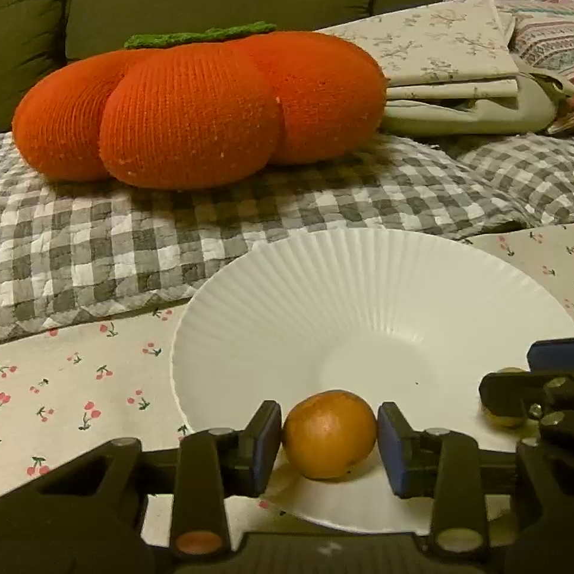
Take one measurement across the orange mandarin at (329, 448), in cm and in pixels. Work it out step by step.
Physical span ≈ 3.3 cm
Opposite edges: (329, 390), (329, 481)
Span in pixels = 481 - 390 = 91 px
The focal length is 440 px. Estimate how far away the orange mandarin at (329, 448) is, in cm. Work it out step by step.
Distance = focal length × physical span / span in pixels = 440 × 3.3 / 91 = 16.0 cm
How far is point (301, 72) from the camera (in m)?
0.299
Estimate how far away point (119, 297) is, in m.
0.273
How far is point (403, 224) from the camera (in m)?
0.342
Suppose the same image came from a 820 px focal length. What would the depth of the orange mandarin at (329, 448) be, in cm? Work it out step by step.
Distance = focal length × physical span / span in pixels = 820 × 3.3 / 91 = 29.7 cm
